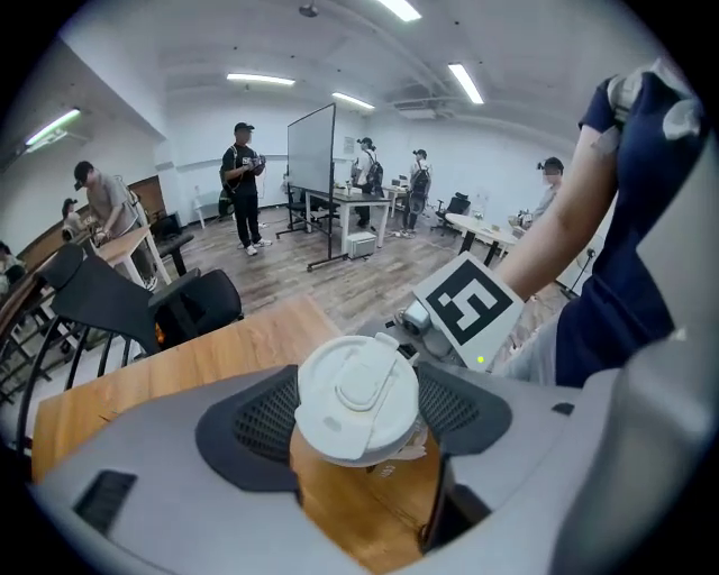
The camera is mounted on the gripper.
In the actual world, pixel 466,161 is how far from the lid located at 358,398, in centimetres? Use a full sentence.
Between pixel 466,161 and the lid located at 358,398, the distance is 489.7 cm.
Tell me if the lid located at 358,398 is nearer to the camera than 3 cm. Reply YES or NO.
NO
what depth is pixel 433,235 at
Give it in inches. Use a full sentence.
Relative to the camera, pixel 433,235 sits at a depth of 134.9 in.
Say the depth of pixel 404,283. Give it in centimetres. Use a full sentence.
From where the picture was taken, pixel 404,283 is about 187.4 cm away.
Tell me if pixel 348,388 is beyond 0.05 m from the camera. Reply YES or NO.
YES
